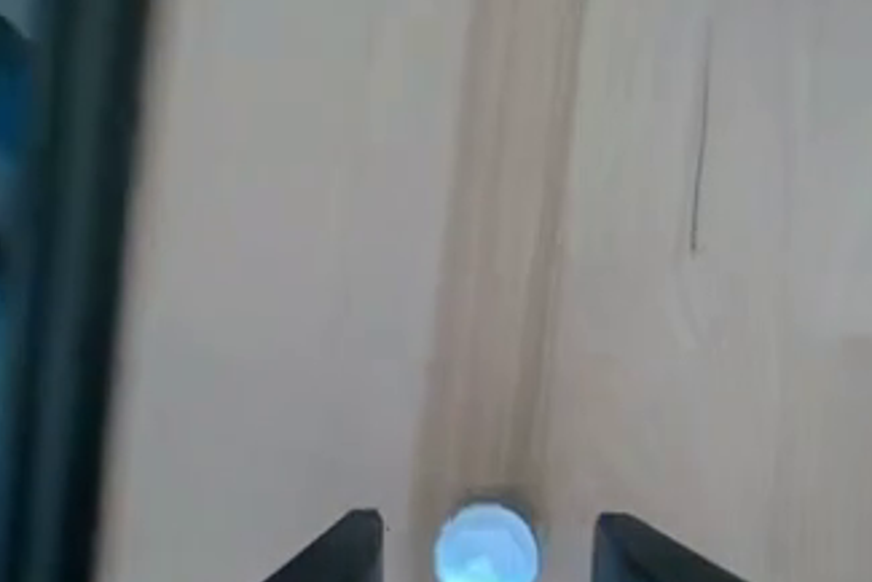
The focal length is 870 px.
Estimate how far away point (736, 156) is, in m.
0.175
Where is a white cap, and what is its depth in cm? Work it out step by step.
Pixel: (489, 545)
Edges: (436, 556), (537, 556)
Size in pixels = 537 − 436 = 101 px
Real size ≈ 1.8 cm
Distance from the camera = focal length × real size / size in pixels = 870 × 1.8 / 101 = 15.5 cm
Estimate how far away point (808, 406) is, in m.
0.173
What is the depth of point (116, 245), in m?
0.195
